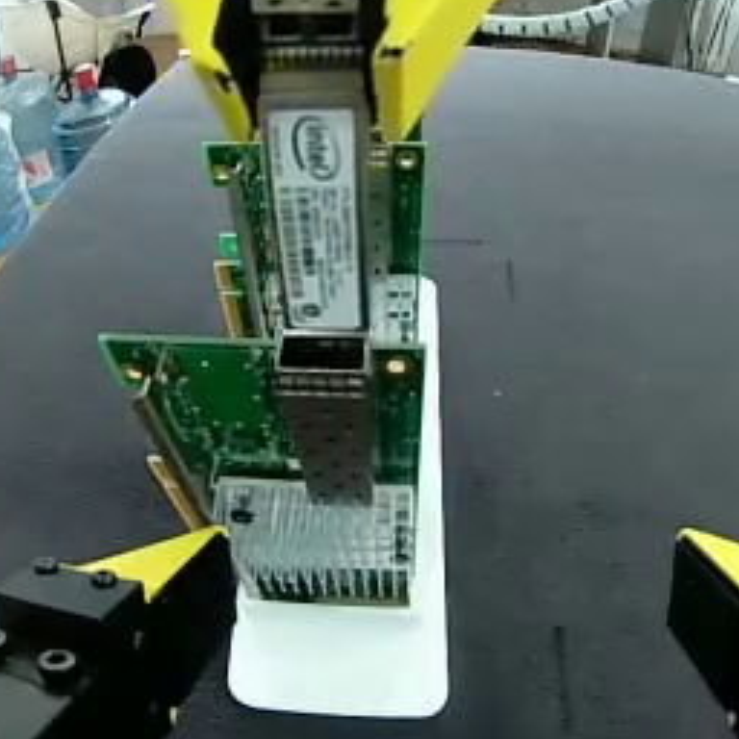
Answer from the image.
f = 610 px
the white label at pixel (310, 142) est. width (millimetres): 13
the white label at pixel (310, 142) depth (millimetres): 84
